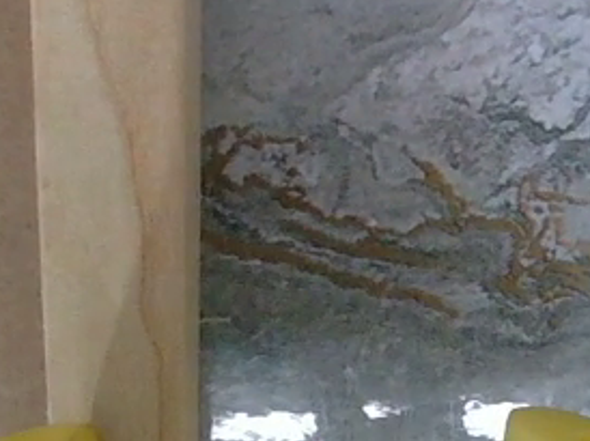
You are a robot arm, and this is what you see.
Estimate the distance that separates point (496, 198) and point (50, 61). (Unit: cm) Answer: Straight line: 5.4 centimeters.
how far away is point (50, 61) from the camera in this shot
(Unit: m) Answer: Approximately 0.086 meters.
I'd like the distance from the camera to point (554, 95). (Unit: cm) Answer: Point (554, 95) sits about 9.7 centimeters away.
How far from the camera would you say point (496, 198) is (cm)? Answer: 10.1 centimeters or so.
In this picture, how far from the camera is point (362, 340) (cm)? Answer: 10.8 centimeters, roughly.
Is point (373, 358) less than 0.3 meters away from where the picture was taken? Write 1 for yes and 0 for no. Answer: 1
